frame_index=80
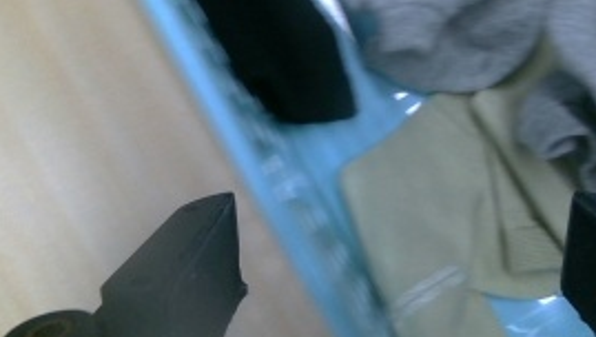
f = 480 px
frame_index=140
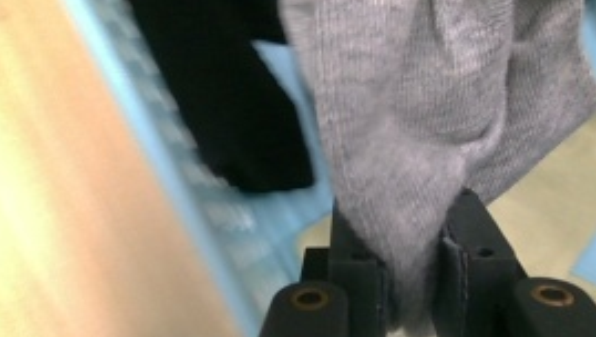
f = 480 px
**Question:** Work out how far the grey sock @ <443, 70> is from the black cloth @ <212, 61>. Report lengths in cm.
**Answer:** Roughly 13.4 cm.

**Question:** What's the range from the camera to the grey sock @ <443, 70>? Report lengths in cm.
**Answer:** I'd estimate 9.1 cm.

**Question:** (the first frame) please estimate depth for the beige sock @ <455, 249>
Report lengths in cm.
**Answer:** About 17.3 cm.

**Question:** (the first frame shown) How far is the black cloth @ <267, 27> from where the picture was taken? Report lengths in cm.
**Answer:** Approximately 18.7 cm.

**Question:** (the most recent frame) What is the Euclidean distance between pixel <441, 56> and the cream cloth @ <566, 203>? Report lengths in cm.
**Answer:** I'd say 15.5 cm.

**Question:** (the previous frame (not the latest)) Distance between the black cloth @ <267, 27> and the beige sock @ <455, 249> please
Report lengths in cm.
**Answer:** I get 10.9 cm.

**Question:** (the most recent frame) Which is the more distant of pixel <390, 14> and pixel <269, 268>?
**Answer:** Pixel <269, 268> is further.

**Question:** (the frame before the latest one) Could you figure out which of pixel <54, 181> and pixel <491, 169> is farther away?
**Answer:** The more distant is pixel <54, 181>.

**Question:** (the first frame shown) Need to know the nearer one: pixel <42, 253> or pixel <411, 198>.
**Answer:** Pixel <411, 198> is closest.

